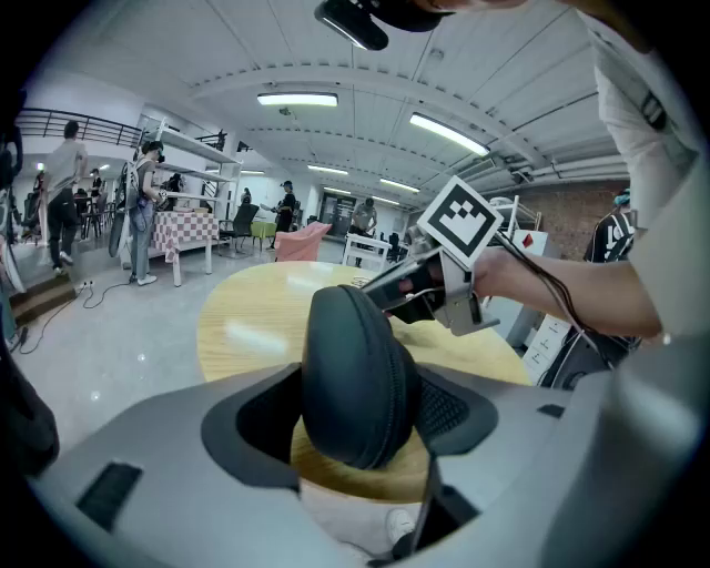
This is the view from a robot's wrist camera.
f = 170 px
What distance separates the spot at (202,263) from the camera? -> 2.03 m
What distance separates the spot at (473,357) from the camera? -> 0.23 m
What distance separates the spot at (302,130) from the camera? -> 2.84 m
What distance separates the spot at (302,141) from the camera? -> 3.36 m
